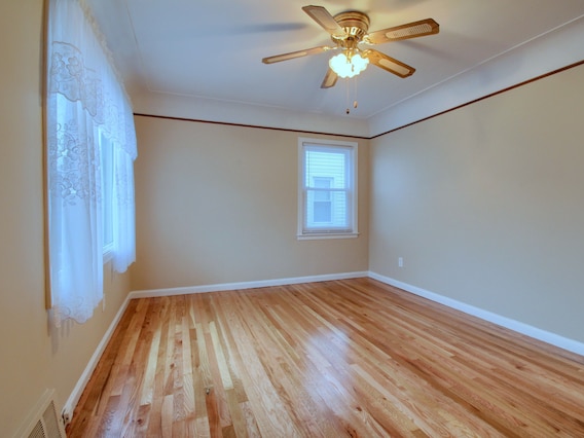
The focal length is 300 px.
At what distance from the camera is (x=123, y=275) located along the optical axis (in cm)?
341

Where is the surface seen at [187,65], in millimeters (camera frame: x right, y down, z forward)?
(-1020, -1509, 3011)

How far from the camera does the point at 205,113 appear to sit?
3967mm

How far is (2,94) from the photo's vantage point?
112cm

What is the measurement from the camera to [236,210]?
13.6ft

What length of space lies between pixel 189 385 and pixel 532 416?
6.51 ft

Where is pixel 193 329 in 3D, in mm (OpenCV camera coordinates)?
(-902, 1022, 2832)

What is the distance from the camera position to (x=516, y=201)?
2761mm

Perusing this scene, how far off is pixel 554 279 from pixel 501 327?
670mm

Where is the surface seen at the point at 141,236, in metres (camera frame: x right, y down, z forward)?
(-1.85, 0.22, 3.80)

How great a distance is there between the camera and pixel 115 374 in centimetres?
207

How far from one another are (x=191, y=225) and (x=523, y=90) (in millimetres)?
3823

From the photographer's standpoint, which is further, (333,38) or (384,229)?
(384,229)

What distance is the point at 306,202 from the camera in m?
4.55

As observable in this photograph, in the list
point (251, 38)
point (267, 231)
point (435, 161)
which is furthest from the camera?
point (267, 231)

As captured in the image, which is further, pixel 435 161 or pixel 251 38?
pixel 435 161

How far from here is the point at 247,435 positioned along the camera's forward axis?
4.96ft

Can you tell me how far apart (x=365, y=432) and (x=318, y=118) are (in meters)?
3.92

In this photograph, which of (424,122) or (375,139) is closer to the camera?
(424,122)

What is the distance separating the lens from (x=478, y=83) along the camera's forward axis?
302 centimetres

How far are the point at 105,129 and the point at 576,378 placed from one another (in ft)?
11.8

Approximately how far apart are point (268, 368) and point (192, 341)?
0.79 m

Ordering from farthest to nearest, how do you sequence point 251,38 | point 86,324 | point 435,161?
1. point 435,161
2. point 251,38
3. point 86,324
